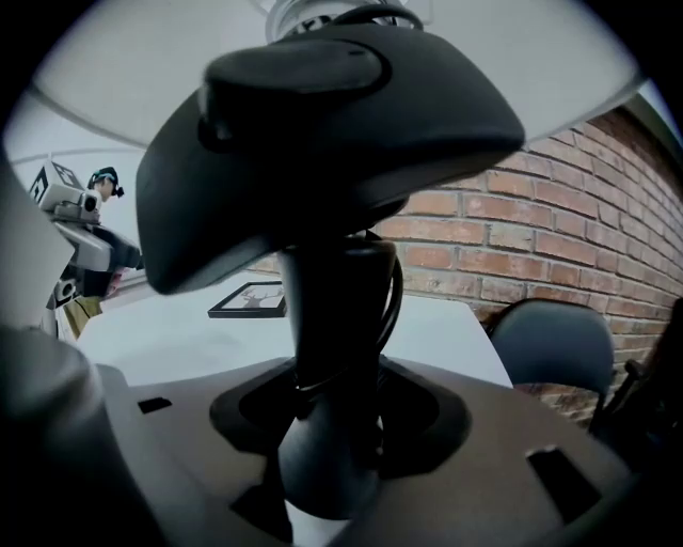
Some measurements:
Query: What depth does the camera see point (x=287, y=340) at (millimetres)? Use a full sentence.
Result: Relative to the camera, point (x=287, y=340) sits at a depth of 206 mm.
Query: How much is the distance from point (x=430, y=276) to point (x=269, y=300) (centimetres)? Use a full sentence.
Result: The direct distance between point (x=430, y=276) and point (x=269, y=300) works out to 35.4 cm.
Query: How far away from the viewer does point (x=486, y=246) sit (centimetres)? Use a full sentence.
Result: Point (x=486, y=246) appears at a camera distance of 28.4 cm.
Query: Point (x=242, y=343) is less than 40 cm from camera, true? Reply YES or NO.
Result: YES.
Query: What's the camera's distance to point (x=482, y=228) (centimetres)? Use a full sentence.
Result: Point (x=482, y=228) has a depth from the camera of 28.2 cm.
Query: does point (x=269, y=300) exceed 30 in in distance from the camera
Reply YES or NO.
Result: NO.
